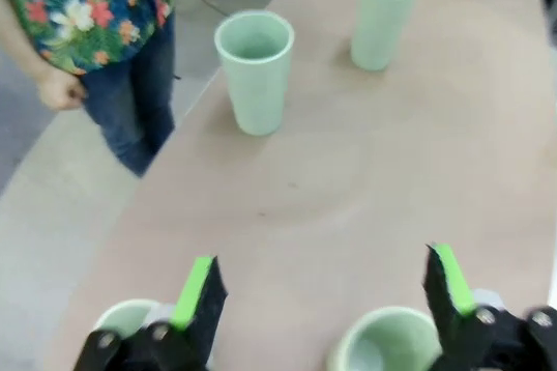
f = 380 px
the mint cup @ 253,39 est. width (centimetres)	7.5
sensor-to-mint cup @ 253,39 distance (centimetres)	45.3
